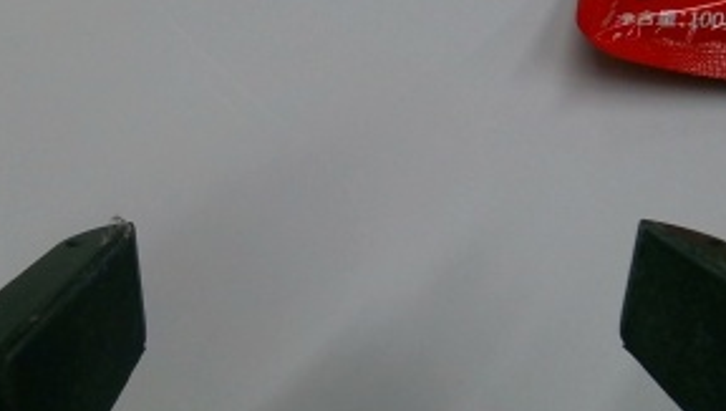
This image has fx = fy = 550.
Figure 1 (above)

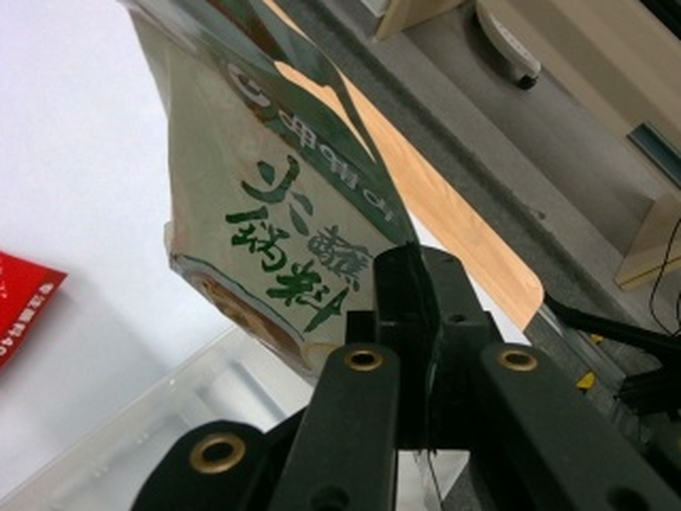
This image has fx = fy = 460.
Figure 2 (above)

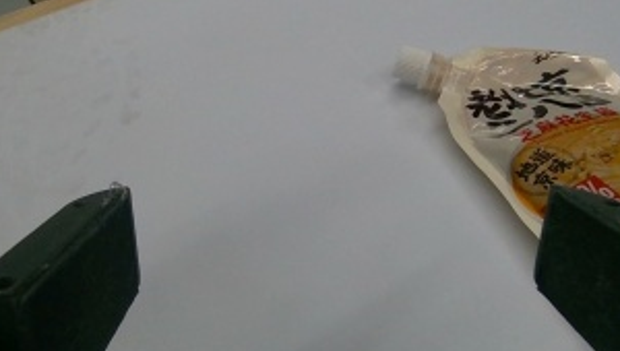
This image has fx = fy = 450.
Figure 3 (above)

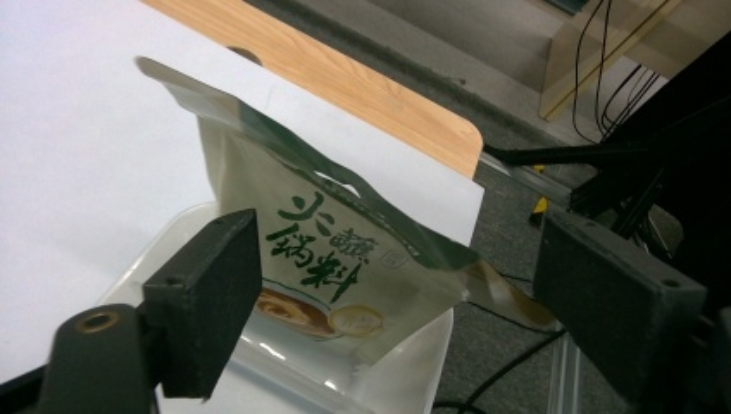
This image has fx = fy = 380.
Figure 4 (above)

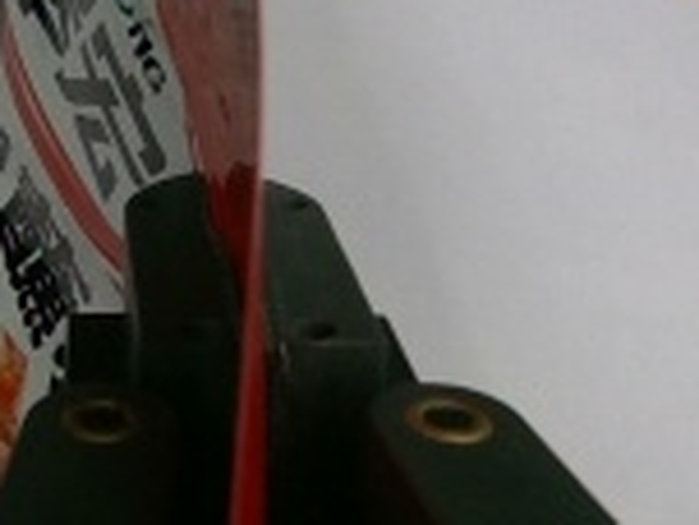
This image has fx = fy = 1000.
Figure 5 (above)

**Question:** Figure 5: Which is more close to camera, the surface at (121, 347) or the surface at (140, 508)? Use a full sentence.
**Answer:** The surface at (121, 347) and the surface at (140, 508) differ in depth, and the closer of them is the surface at (140, 508).

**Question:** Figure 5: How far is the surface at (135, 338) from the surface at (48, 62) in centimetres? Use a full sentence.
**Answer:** A straight line from the surface at (135, 338) to the surface at (48, 62) would be 6.4 cm long.

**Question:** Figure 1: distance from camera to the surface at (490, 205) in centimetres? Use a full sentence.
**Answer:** The estimated depth of the surface at (490, 205) from the camera is 17.2 cm.

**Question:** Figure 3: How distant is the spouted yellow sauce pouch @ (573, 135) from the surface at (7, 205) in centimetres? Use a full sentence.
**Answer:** distance from the surface at (7, 205) to the spouted yellow sauce pouch @ (573, 135) is roughly 26.8 cm

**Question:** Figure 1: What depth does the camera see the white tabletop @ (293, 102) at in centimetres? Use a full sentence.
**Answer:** The distance between the lens and the white tabletop @ (293, 102) is 20.4 cm.

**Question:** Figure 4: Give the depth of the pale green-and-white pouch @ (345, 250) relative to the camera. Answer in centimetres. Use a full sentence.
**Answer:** The photo places the pale green-and-white pouch @ (345, 250) at a depth of 16.2 cm.

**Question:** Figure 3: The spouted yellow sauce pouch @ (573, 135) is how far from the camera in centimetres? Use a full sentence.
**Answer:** The spouted yellow sauce pouch @ (573, 135) has a depth from the camera of 19.1 cm.

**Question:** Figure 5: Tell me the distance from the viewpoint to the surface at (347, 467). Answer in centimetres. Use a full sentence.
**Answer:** The estimated depth of the surface at (347, 467) from the camera is 7.9 cm.

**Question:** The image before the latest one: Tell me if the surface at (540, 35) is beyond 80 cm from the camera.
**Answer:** Yes.

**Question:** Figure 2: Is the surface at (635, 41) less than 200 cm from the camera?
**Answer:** Yes.

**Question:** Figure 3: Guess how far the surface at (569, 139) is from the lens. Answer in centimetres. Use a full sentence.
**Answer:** From where the picture was taken, the surface at (569, 139) is about 18.9 cm away.

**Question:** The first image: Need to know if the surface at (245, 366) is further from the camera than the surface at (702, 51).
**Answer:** No.

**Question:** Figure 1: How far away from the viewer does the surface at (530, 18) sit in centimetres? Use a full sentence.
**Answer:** Relative to the camera, the surface at (530, 18) sits at a depth of 22.2 cm.

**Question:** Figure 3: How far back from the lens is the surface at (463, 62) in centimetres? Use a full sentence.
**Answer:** Measured from the camera, the surface at (463, 62) is 24.2 cm away.

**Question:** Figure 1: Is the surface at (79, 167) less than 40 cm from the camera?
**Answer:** Yes.

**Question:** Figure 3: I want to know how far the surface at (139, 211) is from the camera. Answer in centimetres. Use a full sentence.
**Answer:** The camera sees the surface at (139, 211) at a depth of 21.0 cm.

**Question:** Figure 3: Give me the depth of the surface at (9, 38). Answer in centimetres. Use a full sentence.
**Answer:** In camera coordinates, the surface at (9, 38) has a depth of 34.2 cm.

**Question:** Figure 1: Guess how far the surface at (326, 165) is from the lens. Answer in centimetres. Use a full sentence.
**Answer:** Seen from the camera, the surface at (326, 165) lies at a depth of 18.5 cm.

